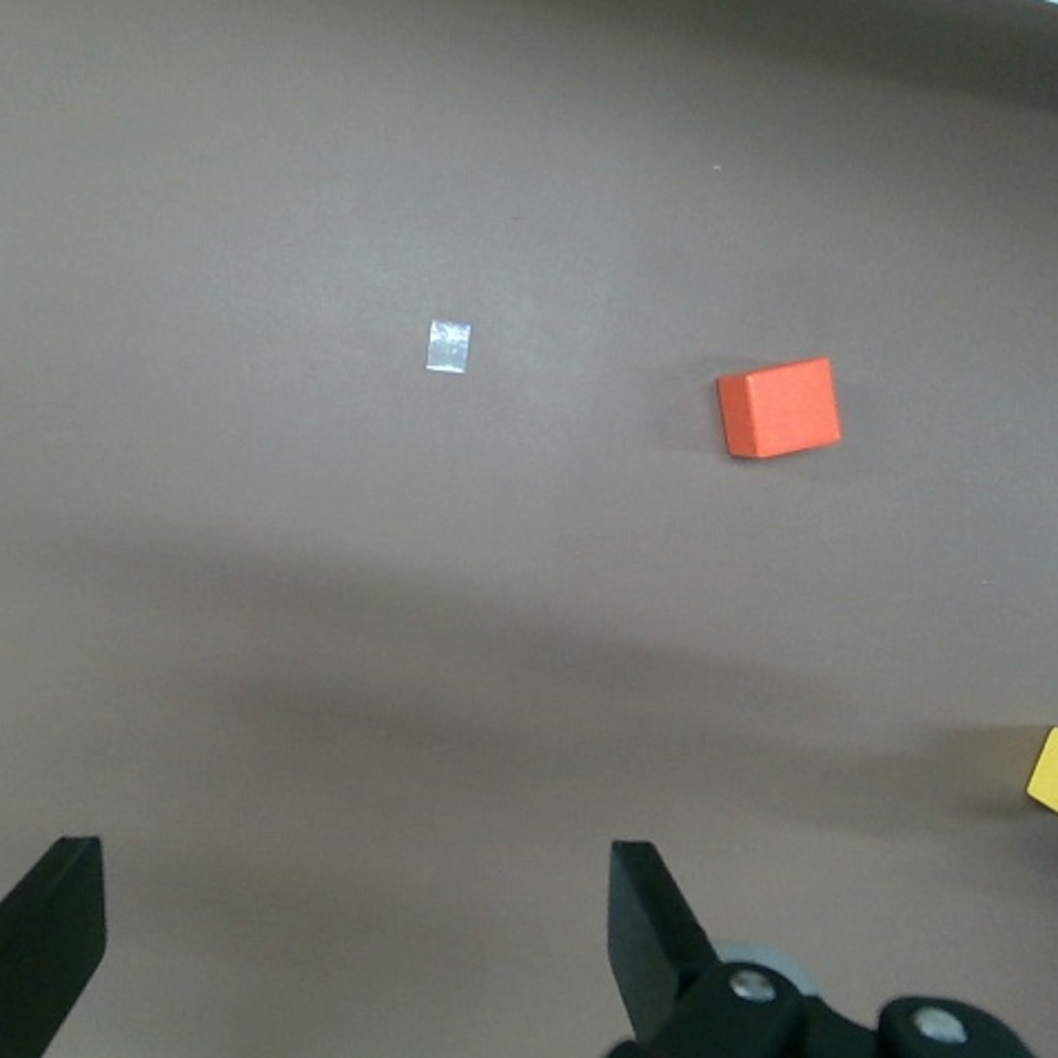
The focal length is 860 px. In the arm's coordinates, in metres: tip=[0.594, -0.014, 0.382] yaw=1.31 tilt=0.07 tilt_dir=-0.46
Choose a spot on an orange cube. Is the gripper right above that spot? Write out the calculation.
Orange cube: pixel (777, 409)
Where the gripper would land: (404, 540)
Error right in the image ≈ 0.216 m
Error up in the image ≈ 0.078 m
Image right, in the arm's axes = (cos(yaw), sin(yaw)) = (cos(1.31), sin(1.31)) = (0.258, 0.966)
Image up, in the arm's axes = (-sin(yaw), cos(yaw)) = (-0.966, 0.258)
Move = error right × image right + error up × image up = 0.216 × (0.258, 0.966) + 0.078 × (-0.966, 0.258) = (-0.020, 0.229) m
Target = tip + move = (0.594, -0.014) + (-0.020, 0.229) = (0.574, 0.215) m
Length of the move = √((-0.020)² + 0.229²) = 0.230 m
Lined up (within 0.02 m)? 0.230 ≥ 0.02, so no
